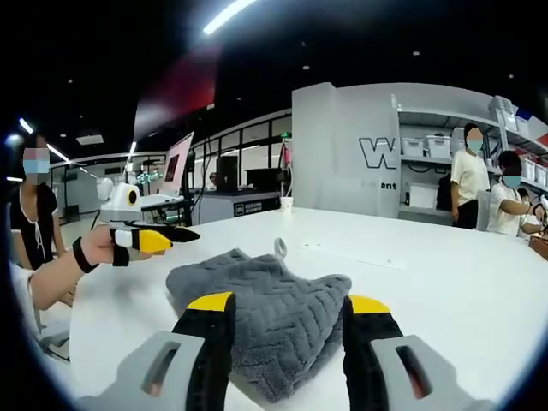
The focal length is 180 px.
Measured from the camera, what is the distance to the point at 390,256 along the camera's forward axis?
397 mm

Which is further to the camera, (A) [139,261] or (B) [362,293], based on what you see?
(A) [139,261]

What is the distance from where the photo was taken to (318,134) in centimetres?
251.7

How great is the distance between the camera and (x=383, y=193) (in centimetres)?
231.0

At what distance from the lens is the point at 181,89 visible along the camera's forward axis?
48.4 centimetres

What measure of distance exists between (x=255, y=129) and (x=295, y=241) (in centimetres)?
412.9

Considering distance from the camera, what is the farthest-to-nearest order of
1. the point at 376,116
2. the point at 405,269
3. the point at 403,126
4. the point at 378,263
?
the point at 376,116 → the point at 403,126 → the point at 378,263 → the point at 405,269

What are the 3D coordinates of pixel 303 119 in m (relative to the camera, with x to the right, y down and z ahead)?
(0.307, -1.497, 2.594)

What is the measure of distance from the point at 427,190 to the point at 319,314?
2250 millimetres

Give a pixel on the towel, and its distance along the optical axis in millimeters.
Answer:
[256, 312], 155 millimeters

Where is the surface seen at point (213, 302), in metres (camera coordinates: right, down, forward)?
(-0.038, 0.048, 0.084)

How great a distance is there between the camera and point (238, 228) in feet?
2.228

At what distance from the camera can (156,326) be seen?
0.160 meters

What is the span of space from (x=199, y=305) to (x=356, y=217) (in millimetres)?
932

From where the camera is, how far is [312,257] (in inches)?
16.56

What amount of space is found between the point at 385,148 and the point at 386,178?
43.7 cm

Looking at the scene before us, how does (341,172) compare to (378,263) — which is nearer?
(378,263)

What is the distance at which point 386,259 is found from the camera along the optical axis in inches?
15.04
